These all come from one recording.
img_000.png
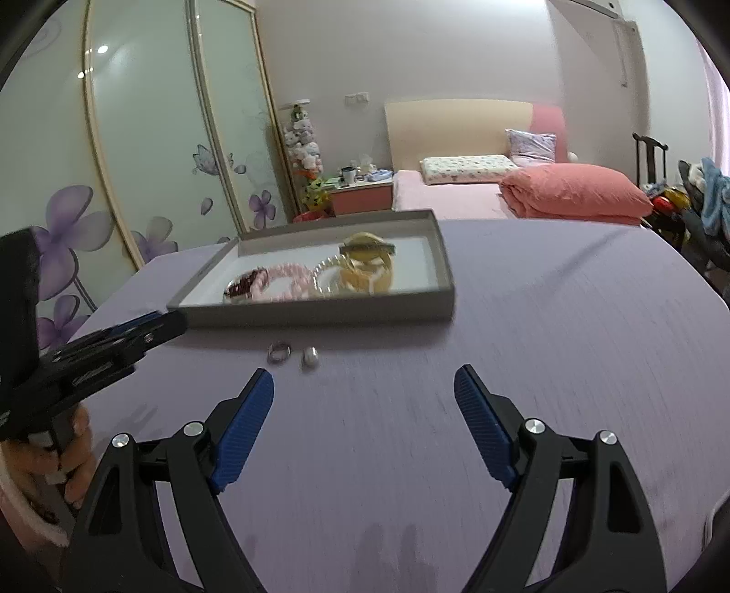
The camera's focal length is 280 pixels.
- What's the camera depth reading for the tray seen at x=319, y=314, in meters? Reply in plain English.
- It's 0.253 m away.
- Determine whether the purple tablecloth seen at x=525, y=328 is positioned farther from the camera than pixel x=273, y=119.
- no
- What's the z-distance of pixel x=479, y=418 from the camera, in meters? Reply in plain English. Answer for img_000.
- 0.087 m or so.
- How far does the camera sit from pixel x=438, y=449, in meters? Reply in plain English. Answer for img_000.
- The depth is 0.149 m.
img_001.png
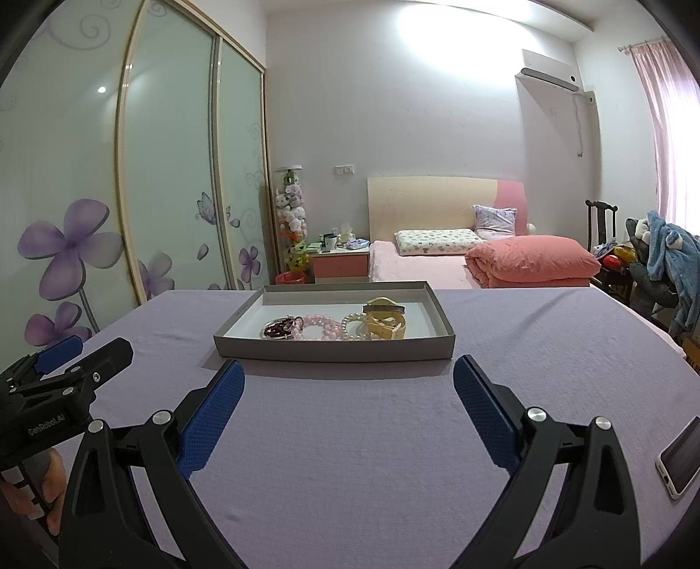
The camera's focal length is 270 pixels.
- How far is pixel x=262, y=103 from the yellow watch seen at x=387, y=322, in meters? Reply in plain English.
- My estimate is 2.464 m.
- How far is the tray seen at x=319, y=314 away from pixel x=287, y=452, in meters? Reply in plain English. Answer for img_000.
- It comes to 0.126 m.
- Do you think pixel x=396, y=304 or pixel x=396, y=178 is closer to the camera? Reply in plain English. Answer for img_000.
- That's pixel x=396, y=304.
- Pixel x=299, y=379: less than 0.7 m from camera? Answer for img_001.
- yes
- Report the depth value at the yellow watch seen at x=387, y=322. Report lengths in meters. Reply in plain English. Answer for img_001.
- That's 0.383 m.
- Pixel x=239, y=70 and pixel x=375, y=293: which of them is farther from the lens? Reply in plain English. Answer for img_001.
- Pixel x=239, y=70 is deeper.
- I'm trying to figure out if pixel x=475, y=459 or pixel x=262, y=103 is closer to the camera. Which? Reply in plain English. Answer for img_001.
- That's pixel x=475, y=459.
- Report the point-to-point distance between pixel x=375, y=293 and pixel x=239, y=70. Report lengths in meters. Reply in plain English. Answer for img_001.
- It's about 2.141 m.
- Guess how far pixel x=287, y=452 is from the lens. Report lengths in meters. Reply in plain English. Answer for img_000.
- About 0.162 m from the camera.
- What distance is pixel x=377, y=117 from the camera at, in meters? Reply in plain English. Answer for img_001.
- Depth: 2.014 m.
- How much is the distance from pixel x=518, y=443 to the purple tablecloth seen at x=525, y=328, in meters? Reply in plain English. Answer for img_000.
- I get 0.178 m.
